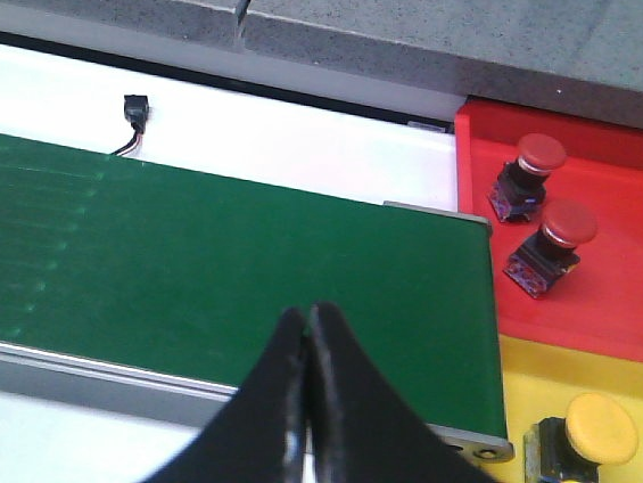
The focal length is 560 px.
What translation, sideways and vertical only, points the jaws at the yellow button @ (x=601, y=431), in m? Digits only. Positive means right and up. (0.152, -0.149)
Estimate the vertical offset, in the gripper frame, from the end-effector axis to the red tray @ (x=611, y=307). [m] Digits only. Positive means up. -0.163
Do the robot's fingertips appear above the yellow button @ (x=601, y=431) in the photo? yes
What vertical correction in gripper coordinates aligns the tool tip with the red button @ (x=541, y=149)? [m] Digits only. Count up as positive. -0.049
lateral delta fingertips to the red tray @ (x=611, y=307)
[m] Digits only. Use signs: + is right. 0.231
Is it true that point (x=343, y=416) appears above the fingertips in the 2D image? no
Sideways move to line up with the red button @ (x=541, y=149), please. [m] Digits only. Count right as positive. 0.177
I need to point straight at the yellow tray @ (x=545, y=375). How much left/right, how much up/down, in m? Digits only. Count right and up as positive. (0.161, -0.182)
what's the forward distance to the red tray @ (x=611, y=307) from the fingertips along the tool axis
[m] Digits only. 0.284
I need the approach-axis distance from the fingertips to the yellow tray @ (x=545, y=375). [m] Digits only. 0.226
